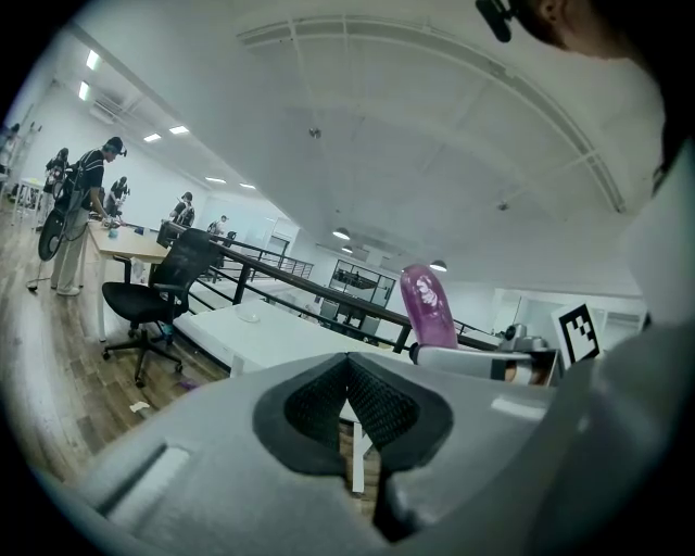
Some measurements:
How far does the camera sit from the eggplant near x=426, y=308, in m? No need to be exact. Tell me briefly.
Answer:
Along the camera's viewing axis, the eggplant near x=426, y=308 is 0.16 metres out.
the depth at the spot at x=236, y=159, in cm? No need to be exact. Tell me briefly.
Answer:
The spot at x=236, y=159 sits 203 centimetres from the camera.
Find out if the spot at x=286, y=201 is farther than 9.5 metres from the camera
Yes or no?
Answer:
No.
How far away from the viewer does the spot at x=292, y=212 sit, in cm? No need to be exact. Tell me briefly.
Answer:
Measured from the camera, the spot at x=292, y=212 is 459 centimetres away.
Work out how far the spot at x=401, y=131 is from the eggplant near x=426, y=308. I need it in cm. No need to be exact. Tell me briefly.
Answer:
Measured point to point, the spot at x=401, y=131 and the eggplant near x=426, y=308 are 307 centimetres apart.
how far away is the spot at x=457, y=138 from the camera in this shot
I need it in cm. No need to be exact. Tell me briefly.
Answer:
The spot at x=457, y=138 has a depth from the camera of 172 centimetres.
